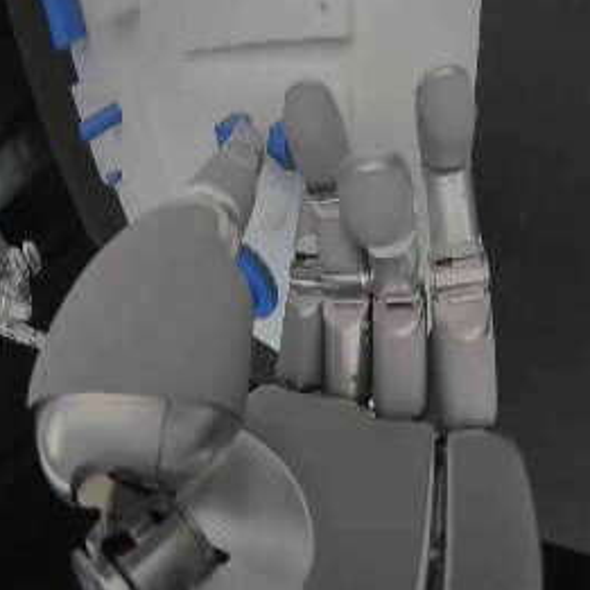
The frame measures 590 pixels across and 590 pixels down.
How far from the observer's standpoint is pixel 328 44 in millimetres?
111

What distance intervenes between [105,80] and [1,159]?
3.086 ft

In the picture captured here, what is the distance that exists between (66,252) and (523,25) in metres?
1.326

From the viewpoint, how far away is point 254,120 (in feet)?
0.482

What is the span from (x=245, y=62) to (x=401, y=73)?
8.1cm

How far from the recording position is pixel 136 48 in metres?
0.170

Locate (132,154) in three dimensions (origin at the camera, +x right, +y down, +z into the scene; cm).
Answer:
(-14.7, -9.6, 23.5)

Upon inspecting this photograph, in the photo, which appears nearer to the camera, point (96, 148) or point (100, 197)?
point (96, 148)

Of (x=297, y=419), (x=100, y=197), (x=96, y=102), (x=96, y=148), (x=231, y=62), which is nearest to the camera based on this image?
(x=297, y=419)

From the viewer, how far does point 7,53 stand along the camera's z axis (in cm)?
51.0

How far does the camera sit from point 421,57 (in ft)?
0.314

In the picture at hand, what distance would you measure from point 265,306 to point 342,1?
178 millimetres

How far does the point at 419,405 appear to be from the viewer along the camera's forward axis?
0.295 feet

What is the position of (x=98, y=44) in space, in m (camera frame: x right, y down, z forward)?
(-0.174, -0.170, 0.192)

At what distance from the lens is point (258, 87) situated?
135 mm

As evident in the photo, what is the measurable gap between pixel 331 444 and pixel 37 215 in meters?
1.236

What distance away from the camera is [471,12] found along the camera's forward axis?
77mm

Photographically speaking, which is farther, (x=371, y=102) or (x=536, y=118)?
(x=371, y=102)

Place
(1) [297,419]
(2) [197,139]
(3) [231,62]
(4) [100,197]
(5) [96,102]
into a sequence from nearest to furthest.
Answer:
(1) [297,419] → (3) [231,62] → (2) [197,139] → (5) [96,102] → (4) [100,197]

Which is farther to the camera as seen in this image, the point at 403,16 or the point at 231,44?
the point at 231,44

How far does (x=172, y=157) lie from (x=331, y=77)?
14.9cm

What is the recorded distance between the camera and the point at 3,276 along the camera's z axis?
247mm

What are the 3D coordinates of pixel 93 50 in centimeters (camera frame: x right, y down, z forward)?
(-18.5, -17.2, 20.0)
